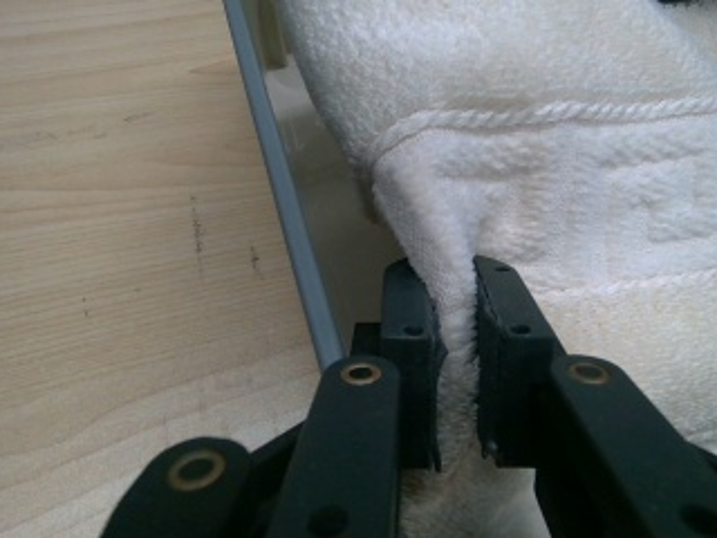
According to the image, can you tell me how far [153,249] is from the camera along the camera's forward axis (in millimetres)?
201

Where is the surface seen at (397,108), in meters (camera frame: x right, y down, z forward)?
(0.008, -0.034, 0.103)

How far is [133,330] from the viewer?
18.4 centimetres

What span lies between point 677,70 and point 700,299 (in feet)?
0.224

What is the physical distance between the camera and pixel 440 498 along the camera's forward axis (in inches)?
3.58

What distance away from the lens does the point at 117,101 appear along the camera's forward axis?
24.1 cm

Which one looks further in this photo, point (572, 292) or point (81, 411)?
point (81, 411)

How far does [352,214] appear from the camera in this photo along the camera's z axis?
20.8 centimetres

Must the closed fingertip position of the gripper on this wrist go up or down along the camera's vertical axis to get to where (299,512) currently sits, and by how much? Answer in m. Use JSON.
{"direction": "down", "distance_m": 0.016}

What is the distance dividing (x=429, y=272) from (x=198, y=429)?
0.364 feet

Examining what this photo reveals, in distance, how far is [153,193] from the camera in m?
0.214

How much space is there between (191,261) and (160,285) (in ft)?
0.049

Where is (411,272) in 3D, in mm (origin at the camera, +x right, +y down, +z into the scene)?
(11, 1, 101)

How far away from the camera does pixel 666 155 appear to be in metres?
0.127

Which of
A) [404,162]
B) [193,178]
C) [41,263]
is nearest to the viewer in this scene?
[404,162]

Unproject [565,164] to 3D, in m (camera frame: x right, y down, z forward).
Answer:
(0.052, -0.026, 0.118)

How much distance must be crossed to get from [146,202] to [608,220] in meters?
0.179

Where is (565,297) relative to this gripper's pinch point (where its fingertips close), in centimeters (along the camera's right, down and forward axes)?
(3.1, -0.1, 0.1)

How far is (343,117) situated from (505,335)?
0.184 feet

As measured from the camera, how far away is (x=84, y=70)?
25.2cm

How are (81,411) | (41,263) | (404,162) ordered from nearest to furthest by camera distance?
(404,162), (81,411), (41,263)

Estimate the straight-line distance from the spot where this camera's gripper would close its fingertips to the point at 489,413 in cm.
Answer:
3.5

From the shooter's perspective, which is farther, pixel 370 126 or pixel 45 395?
pixel 45 395

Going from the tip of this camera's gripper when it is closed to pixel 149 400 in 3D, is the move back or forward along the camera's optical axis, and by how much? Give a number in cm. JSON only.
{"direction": "forward", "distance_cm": 5.9}

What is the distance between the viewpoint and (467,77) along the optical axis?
0.107 meters

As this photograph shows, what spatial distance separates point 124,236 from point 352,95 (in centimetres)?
14.1
